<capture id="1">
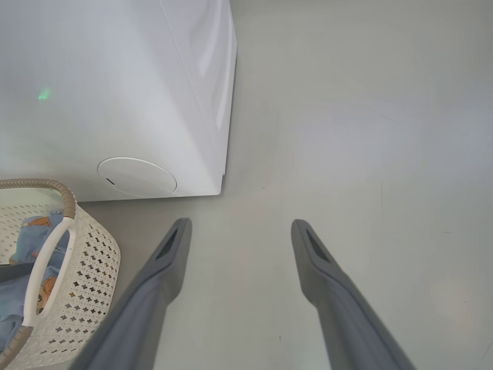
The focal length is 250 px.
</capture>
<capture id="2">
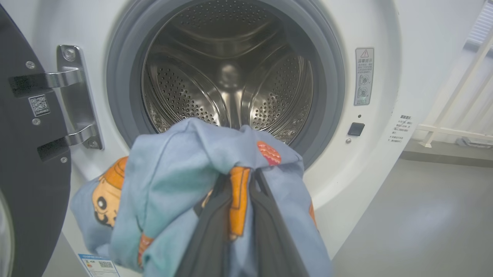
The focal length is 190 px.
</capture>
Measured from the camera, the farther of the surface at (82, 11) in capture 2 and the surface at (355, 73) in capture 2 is the surface at (355, 73) in capture 2.
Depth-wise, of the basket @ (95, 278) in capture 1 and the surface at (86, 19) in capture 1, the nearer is the surface at (86, 19) in capture 1.
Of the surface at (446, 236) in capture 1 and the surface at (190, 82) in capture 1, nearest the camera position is the surface at (190, 82) in capture 1.
